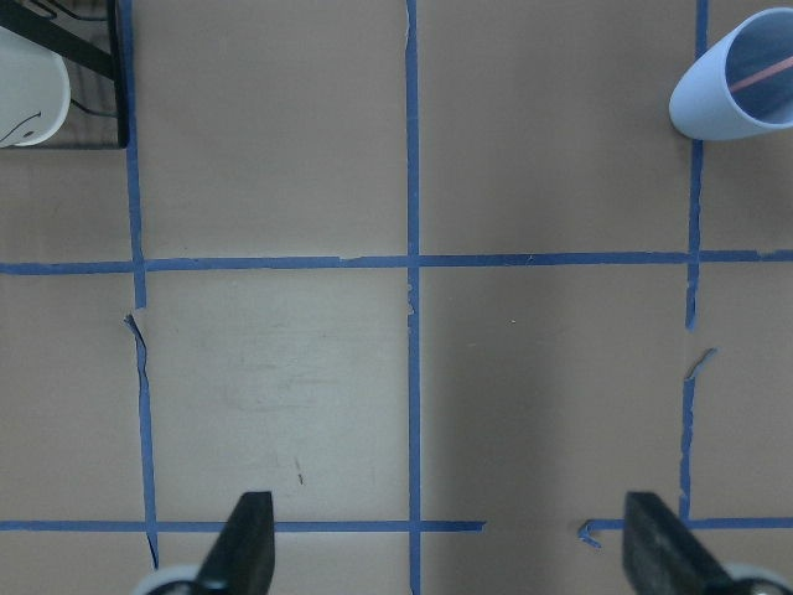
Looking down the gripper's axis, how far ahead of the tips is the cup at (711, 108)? 273 mm
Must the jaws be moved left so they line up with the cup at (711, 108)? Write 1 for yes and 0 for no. 0
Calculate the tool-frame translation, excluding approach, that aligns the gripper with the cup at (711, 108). right: 209 mm / up: 165 mm
